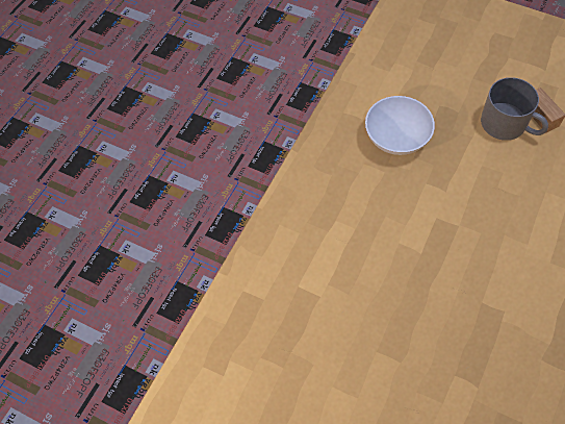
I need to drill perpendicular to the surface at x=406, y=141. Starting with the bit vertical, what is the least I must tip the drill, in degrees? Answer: 2
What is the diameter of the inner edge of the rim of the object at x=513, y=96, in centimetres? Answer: 9
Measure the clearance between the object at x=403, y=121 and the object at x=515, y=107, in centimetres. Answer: 10
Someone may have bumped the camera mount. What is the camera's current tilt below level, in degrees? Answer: 61
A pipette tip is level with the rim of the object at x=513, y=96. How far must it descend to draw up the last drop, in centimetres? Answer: 7
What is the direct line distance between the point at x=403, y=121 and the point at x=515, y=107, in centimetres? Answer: 22
